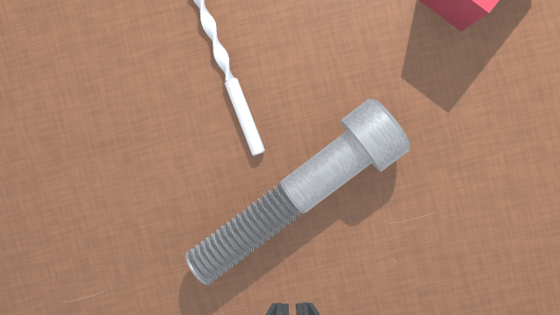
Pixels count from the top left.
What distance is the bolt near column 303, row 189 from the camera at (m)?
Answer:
approx. 0.219 m
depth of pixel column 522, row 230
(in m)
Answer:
approx. 0.239 m
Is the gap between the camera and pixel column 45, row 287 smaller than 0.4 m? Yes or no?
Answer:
yes
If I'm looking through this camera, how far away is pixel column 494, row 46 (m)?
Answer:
approx. 0.235 m
